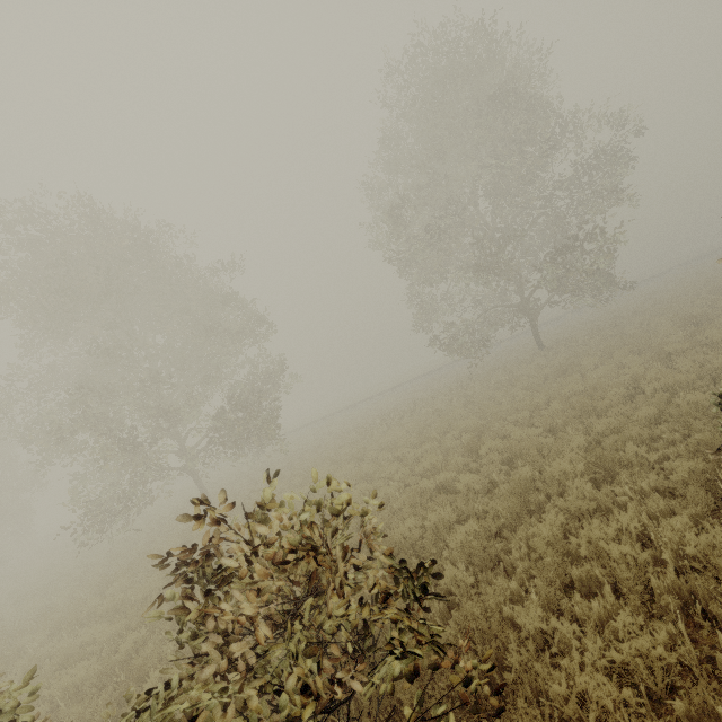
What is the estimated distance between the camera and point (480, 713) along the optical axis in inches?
124

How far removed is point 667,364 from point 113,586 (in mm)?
19632

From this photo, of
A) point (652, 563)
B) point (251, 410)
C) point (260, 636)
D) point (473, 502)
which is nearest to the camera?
point (260, 636)

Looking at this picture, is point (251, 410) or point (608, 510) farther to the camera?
point (251, 410)

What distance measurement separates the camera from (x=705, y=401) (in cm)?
731

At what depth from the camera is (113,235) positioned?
1722cm

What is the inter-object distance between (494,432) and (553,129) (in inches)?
630

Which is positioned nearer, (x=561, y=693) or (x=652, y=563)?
(x=561, y=693)

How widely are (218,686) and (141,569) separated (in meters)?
13.7

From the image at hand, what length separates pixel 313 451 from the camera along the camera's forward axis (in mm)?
22188

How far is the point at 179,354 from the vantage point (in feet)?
66.5

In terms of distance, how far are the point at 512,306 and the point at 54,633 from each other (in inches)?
998

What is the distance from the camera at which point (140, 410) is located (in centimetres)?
1680

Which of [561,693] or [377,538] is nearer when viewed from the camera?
[561,693]

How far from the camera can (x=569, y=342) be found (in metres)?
20.2

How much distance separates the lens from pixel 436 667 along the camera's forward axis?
307 centimetres

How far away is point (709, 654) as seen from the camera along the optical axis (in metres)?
3.45

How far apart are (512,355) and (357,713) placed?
2525 centimetres

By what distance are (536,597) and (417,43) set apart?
2246 cm

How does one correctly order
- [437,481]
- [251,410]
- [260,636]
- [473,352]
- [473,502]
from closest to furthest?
[260,636], [473,502], [437,481], [251,410], [473,352]

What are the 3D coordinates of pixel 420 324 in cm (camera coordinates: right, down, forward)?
(426, -264, 2598)

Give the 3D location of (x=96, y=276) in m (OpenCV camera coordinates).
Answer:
(-12.17, -3.87, 16.61)

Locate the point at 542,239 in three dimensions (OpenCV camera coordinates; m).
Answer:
(11.79, -7.90, 23.52)
